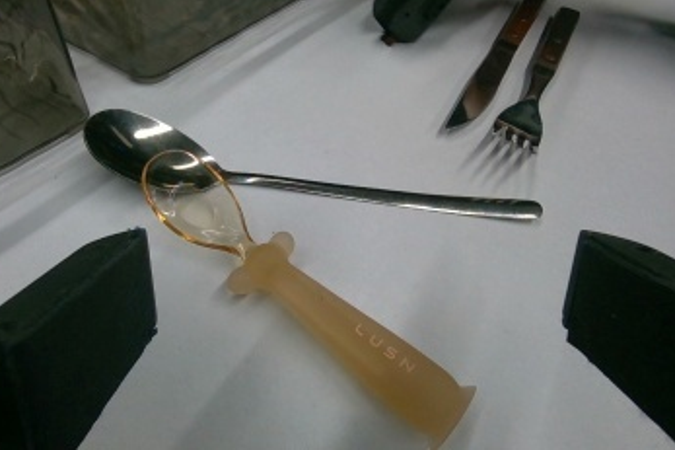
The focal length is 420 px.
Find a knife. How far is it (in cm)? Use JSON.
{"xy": [483, 84], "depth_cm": 23.6}
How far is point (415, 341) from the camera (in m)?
0.140
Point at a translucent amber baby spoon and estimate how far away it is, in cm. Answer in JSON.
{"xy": [195, 207], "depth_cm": 15.9}
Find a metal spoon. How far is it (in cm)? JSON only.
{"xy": [127, 137], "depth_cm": 15.4}
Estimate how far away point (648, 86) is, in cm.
26.8
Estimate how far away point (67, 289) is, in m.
0.063
